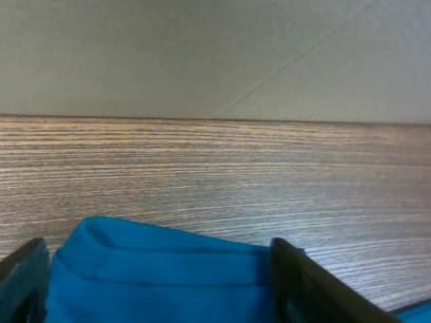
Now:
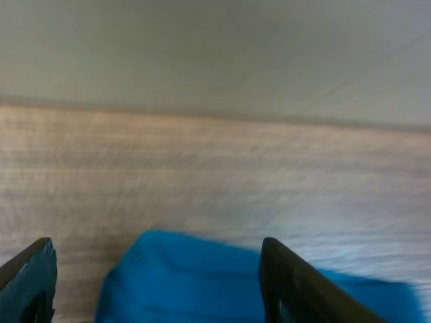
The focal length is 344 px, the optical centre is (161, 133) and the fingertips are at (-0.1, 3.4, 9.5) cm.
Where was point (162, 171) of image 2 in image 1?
[104, 167]
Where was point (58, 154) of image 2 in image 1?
[14, 156]
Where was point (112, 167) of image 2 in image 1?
[61, 165]
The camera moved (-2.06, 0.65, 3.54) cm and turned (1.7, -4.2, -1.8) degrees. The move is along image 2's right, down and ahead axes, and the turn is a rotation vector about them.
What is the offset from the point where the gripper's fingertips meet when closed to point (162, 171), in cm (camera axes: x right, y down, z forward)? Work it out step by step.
Same point in image 1: (104, 167)
Lens distortion: small
Corrected for the turn = (104, 167) rotated by (-1.7, 4.2, 1.8) degrees = (128, 176)
Disparity in x = 128 - 162 = -34 px
Pixels from centre = 128 - 161 = -33 px
Depth = (focal length × move right - pixels from centre × move ahead) / disparity = (344 × (-2.06) - (-33) × 3.54) / (-34) = (-708.64 - (-116.82)) / (-34) = -591.82 / (-34) = 17.4 cm
Right of the camera = (x - centre x) × depth / focal length = (162 - 161) × 17.4 / 344 = 0.1 cm
Down from the camera = (y - centre y) × depth / focal length = (171 - 133) × 17.4 / 344 = 1.9 cm
From the fingertips = (right, down, depth) - fingertips = (0.1, 1.9, 17.4) - (-0.1, 3.4, 9.5) = (0.2, -1.5, 7.9) cm
Is that point where the fingertips would close? no
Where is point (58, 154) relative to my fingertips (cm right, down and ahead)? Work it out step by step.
Same point in image 1: (14, 156)
Lens distortion: small, but the shift is too small to rely on once the turn is undone
Depth ≈ 16.5 cm
Right of the camera = (x - centre x) × depth / focal length = (58 - 161) × 16.5 / 344 = -4.9 cm
Down from the camera = (y - centre y) × depth / focal length = (154 - 133) × 16.5 / 344 = 1.0 cm
From the fingertips = (right, down, depth) - fingertips = (-4.9, 1.0, 16.5) - (-0.1, 3.4, 9.5) = (-4.8, -2.4, 7.0) cm
Is that point where the fingertips would close? no
